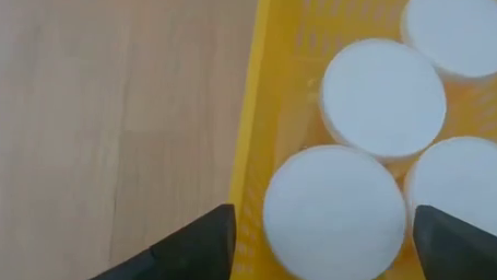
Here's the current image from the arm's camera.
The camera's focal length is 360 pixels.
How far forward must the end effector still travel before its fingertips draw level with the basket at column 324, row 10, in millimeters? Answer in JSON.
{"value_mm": 91}
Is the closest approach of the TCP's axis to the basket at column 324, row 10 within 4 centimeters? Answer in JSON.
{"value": false}
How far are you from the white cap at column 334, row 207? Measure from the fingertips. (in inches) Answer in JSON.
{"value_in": 0.3}
